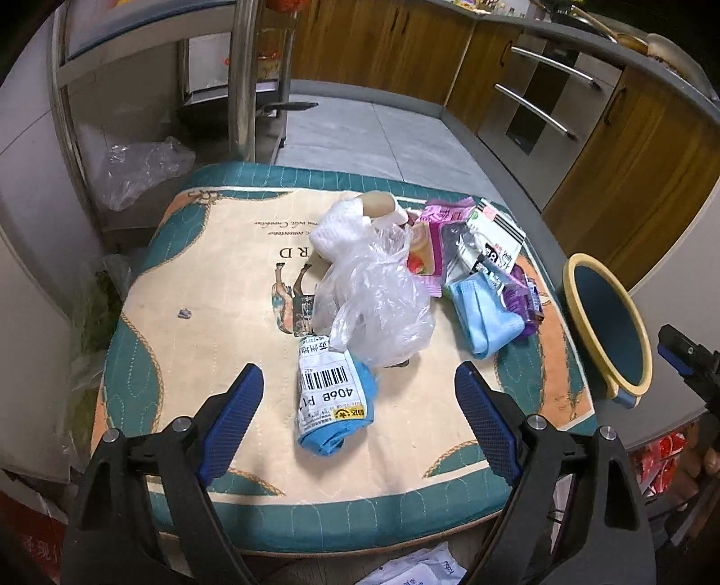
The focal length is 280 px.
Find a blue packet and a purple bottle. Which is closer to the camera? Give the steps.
Blue packet: at (334, 403), depth ≈ 14.9 cm
Purple bottle: at (522, 297), depth ≈ 25.8 cm
Compare the depths: 14.9 < 25.8
Closer: blue packet
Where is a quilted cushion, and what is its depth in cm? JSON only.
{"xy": [216, 288], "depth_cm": 22.5}
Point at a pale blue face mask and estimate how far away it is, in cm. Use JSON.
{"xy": [486, 315], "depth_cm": 22.1}
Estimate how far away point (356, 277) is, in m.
0.179
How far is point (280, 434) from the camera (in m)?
0.169
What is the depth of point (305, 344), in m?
0.178
